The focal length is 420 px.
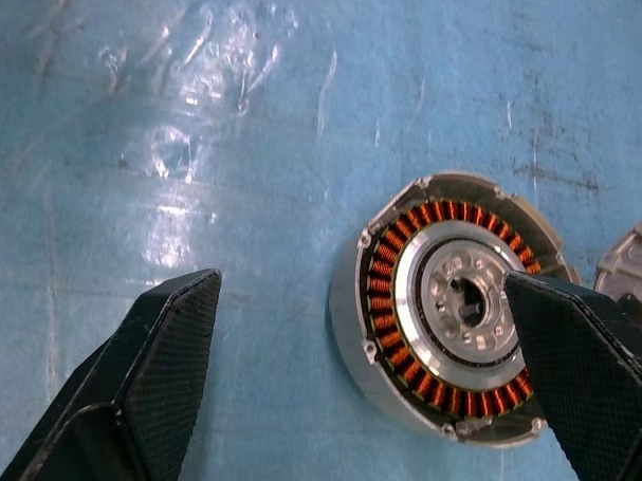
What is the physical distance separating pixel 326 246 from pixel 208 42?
99 mm

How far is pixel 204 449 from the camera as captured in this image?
12.8cm

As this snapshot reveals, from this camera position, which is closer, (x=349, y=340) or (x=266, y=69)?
(x=349, y=340)

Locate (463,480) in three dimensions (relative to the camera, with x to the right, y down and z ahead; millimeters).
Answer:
(54, 90, 156)

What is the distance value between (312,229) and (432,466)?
0.325ft

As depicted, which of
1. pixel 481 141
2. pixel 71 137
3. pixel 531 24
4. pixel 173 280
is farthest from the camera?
pixel 531 24

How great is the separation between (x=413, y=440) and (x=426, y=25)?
0.21m

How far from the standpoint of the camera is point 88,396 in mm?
56

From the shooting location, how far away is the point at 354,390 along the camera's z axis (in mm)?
152

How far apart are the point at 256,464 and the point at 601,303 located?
110 millimetres

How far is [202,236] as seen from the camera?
0.15 m

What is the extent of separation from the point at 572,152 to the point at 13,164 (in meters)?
0.27

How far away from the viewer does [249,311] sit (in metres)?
0.15

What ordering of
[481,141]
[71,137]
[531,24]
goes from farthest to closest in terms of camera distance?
[531,24] > [481,141] > [71,137]

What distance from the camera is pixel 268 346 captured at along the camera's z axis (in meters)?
0.14

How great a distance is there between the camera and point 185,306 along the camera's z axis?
78 millimetres

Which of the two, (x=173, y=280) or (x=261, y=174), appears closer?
(x=173, y=280)

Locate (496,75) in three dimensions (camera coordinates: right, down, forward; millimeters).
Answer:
(98, -93, 236)

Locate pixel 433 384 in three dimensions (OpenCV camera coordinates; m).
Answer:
(0.036, 0.047, 0.135)

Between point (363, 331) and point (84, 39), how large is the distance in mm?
148

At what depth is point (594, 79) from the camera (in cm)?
26.9

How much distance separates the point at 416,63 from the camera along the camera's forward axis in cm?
21.5

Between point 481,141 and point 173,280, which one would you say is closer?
point 173,280
